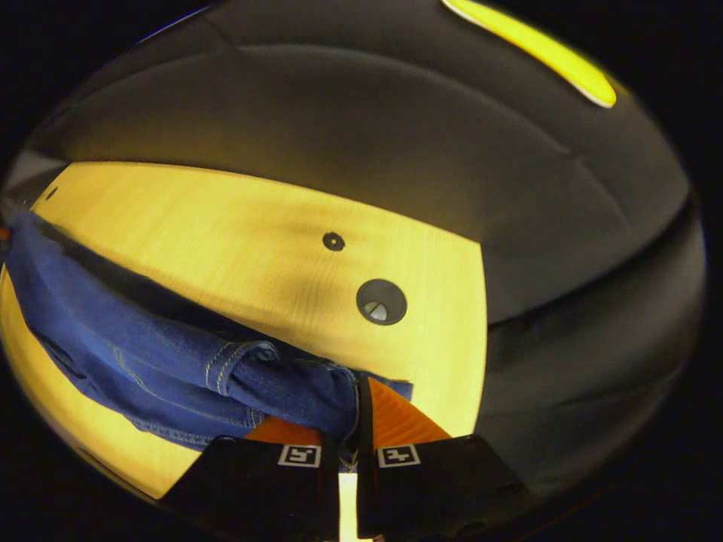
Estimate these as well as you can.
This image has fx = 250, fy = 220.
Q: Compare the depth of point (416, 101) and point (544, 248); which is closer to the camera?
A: Point (416, 101)
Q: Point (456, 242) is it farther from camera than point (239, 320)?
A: Yes
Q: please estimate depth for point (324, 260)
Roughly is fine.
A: 0.30 metres
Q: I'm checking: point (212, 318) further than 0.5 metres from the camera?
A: No
